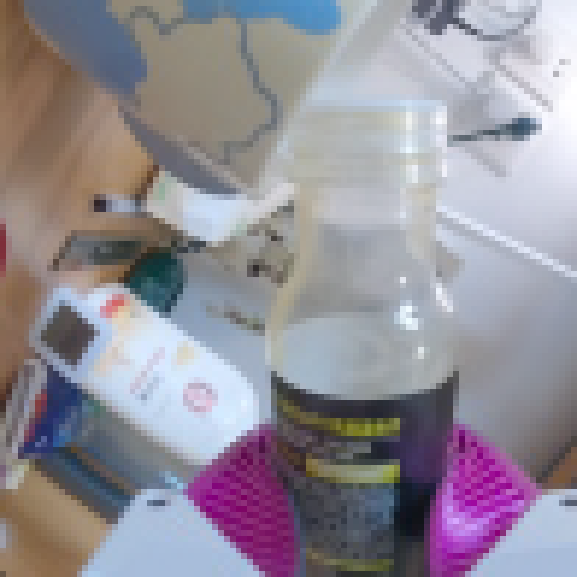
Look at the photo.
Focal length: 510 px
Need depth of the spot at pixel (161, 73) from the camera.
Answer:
Roughly 0.090 m.
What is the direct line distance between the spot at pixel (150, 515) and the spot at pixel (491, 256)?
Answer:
Roughly 0.508 m.
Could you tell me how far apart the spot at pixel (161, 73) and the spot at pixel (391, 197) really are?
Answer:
Roughly 0.050 m.
